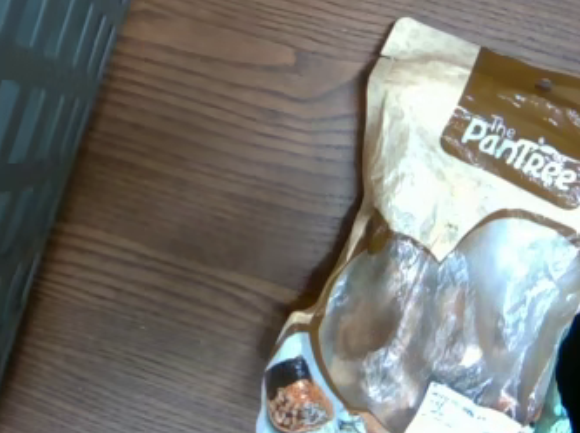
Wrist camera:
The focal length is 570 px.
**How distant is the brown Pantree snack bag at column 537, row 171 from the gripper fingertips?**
21.2 cm

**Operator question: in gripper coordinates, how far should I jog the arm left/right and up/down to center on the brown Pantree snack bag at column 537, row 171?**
right 13.0 cm / down 5.4 cm

